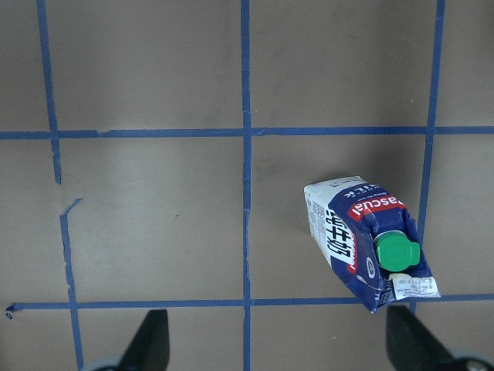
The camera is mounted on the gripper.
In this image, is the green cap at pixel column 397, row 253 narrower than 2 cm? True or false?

false

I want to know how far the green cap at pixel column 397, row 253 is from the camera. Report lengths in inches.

11.5 in

